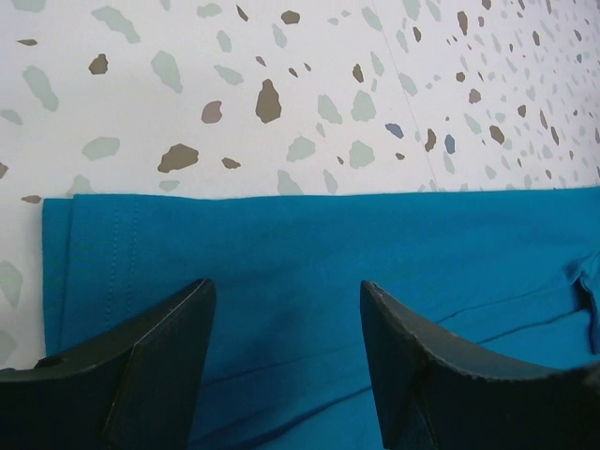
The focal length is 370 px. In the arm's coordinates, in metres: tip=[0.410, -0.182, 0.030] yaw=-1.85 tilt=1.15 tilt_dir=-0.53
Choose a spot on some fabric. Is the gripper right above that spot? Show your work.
Fabric: at (499, 266)
Where the gripper would land: (266, 291)
Gap right in the image ≈ 0.184 m
Gap up in the image ≈ 0.025 m
Image right, in the arm's axes = (cos(yaw), sin(yaw)) = (cos(-1.85), sin(-1.85)) = (-0.276, -0.961)
Image up, in the arm's axes = (-sin(yaw), cos(yaw)) = (0.961, -0.276)
Move = gap right × image right + gap up × image up = 0.184 × (-0.276, -0.961) + 0.025 × (0.961, -0.276) = (-0.027, -0.184) m
New position = tip + move = (0.410, -0.182) + (-0.027, -0.184) = (0.383, -0.366) m
Distance to move = √((-0.027)² + (-0.184)²) = 0.186 m
Lined up (within 0.02 m)? 0.186 ≥ 0.02, so no
